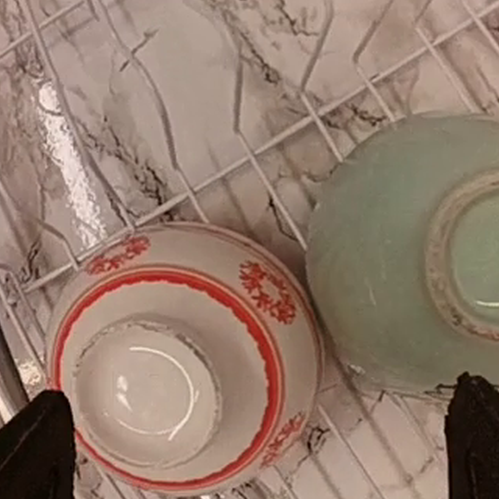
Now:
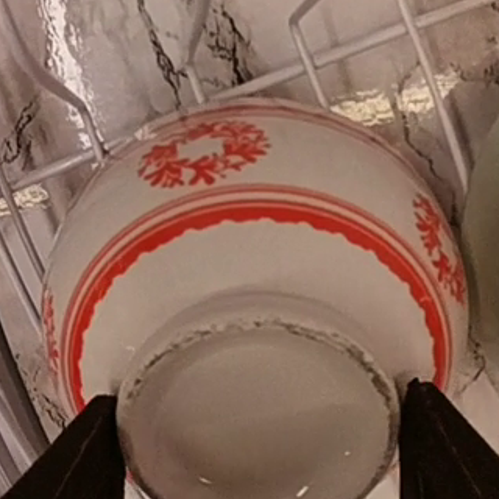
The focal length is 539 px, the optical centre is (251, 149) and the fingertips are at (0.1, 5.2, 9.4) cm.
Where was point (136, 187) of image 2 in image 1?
[84, 277]
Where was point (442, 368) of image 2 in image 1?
[271, 361]
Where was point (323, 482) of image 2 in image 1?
[187, 423]
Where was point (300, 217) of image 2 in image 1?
[161, 278]
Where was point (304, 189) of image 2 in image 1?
[165, 263]
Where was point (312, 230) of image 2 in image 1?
[168, 283]
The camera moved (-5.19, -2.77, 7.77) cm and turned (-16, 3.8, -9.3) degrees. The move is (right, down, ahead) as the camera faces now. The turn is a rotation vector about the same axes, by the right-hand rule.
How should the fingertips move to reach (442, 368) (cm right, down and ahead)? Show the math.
Same point in image 1: (271, 361)
Lens distortion: too large to triangulate
Depth: about 10.2 cm
Right of the camera: about 4.0 cm
Down from the camera: about 4.6 cm
From the fingertips = (right, down, depth) - fingertips = (4.0, 4.6, 10.2) - (0.1, 5.2, 9.4) = (3.9, -0.6, 0.8) cm
Between the fingers? maybe
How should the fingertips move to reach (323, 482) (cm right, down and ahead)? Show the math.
Same point in image 1: (187, 423)
Lens distortion: large, but it has little effect on this depth
Corrected for the turn = (187, 423) rotated by (16, -3.8, 9.3) degrees = (129, 241)
Shift in y = 241 - 482 = -241 px
Pixels from centre = 241 - 149 = 92 px
Depth = (focal length * move down - pixels from centre * move ahead) / shift = (539 * (-2.77) - 92 * 7.77) / (-241) = (-1493.03 - 714.84) / (-241) = -2207.87 / (-241) = 9.2 cm
Right of the camera: about 1.4 cm
Down from the camera: about 6.5 cm
From the fingertips = (right, down, depth) - fingertips = (1.4, 6.5, 9.2) - (0.1, 5.2, 9.4) = (1.3, 1.3, -0.2) cm
Between the fingers? maybe
